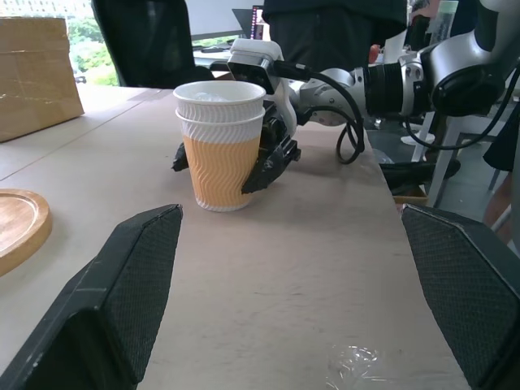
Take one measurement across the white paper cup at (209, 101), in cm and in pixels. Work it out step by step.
Physical size ≈ 6.4 cm
Edge pixels: (178, 101), (262, 101)
Size in the image = 262 − 178 = 84 px
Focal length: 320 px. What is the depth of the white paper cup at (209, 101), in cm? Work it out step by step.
Distance = focal length × physical size ÷ size in the image = 320 × 6.4 ÷ 84 = 24.4 cm
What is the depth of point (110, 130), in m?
0.467
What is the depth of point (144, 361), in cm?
7.0
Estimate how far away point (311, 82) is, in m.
0.357
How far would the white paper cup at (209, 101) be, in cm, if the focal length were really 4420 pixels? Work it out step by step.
Distance = focal length × physical size ÷ size in the image = 4420 × 6.4 ÷ 84 = 336.8 cm
